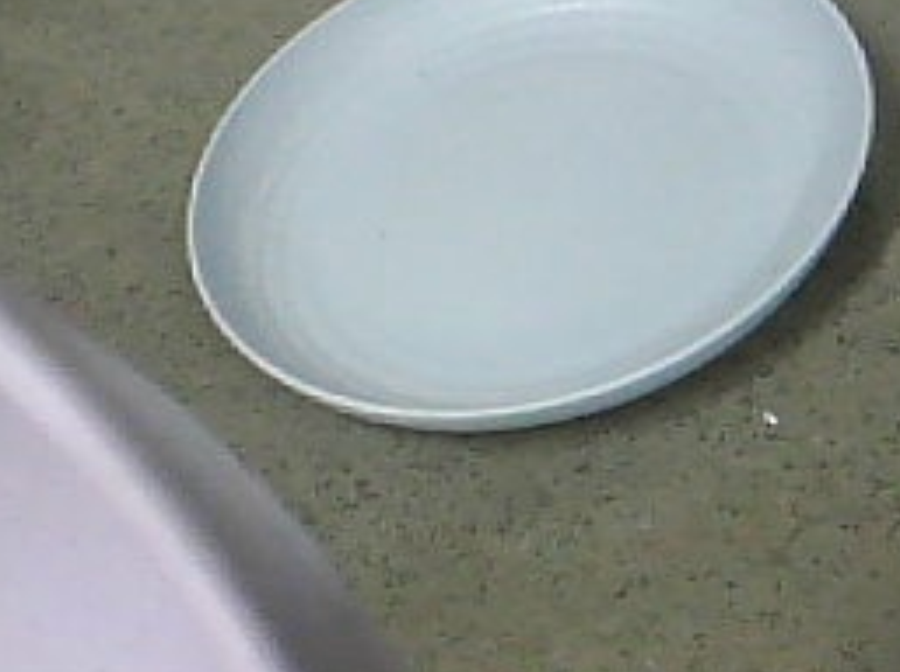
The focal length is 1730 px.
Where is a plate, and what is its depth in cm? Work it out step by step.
Location: (548, 162)
Edge pixels: (202, 287), (866, 66)
Size in the image = sqrt((866 - 202)^2 + (287 - 66)^2) = 700 px
Real size ≈ 22.1 cm
Depth = focal length * real size / size in the image = 1730 * 22.1 / 700 = 54.6 cm
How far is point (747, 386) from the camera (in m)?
0.52
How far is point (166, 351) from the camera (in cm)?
58.4
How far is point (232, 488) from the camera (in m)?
0.10
